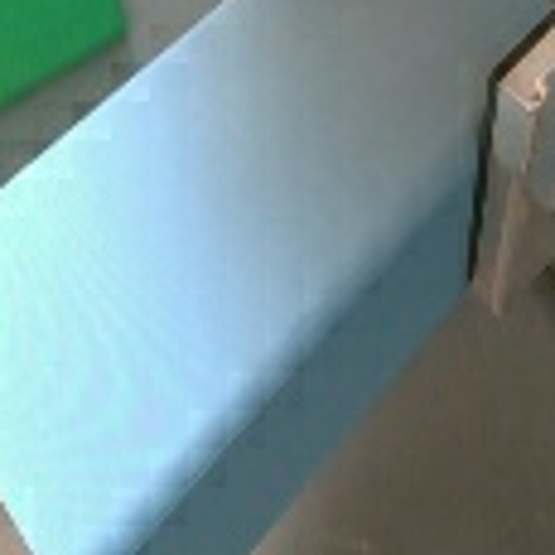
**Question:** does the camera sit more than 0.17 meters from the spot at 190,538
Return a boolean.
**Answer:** False

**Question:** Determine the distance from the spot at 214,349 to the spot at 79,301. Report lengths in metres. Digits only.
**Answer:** 0.020

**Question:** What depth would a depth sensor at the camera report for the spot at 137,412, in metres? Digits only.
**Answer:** 0.100

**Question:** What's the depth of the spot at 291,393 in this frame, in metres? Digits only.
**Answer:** 0.104

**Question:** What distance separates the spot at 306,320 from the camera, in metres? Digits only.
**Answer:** 0.103

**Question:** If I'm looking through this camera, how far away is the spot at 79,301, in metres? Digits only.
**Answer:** 0.108

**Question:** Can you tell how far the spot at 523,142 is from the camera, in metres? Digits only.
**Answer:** 0.103

